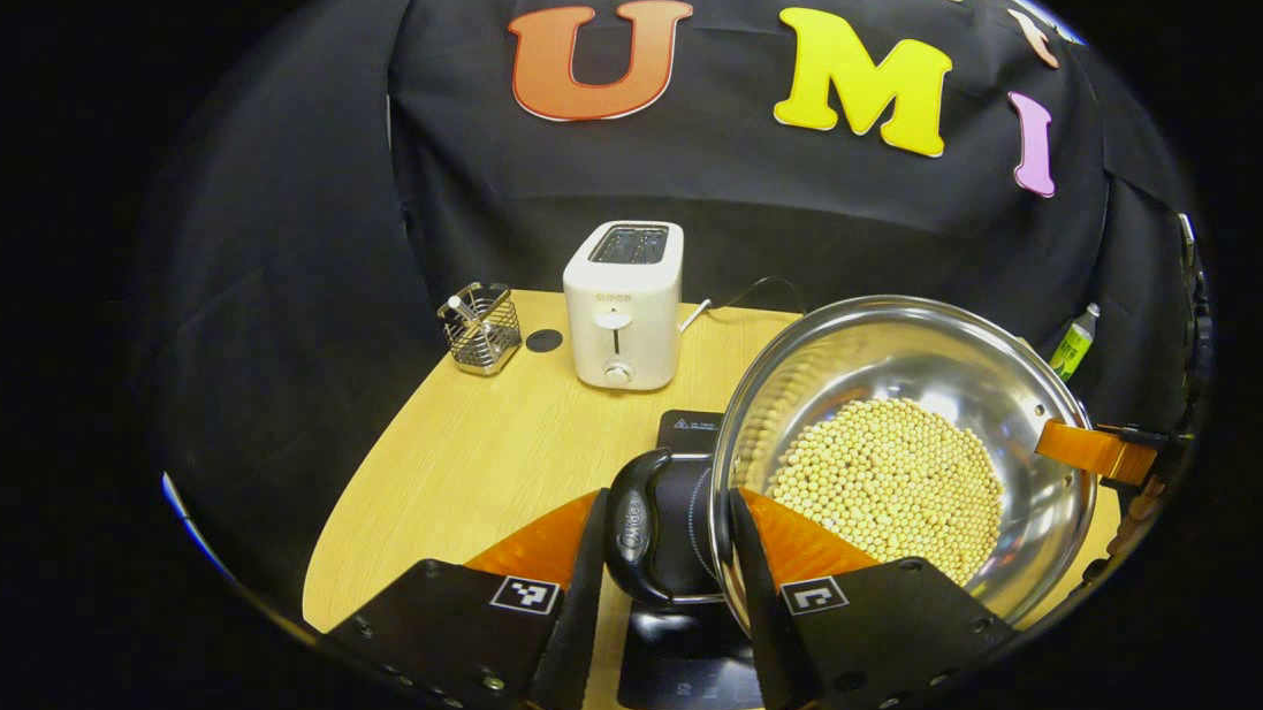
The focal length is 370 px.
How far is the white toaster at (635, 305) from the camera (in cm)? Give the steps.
Real size ≈ 11.3 cm
Endpoints: (567, 304), (678, 307)
Size in the image = √((678 − 567)² + (307 − 304)²) = 111 px
Distance from the camera = focal length × real size / size in the image = 370 × 11.3 / 111 = 37.7 cm
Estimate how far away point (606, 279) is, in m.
0.344
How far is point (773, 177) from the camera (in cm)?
54.3
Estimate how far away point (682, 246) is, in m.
0.434
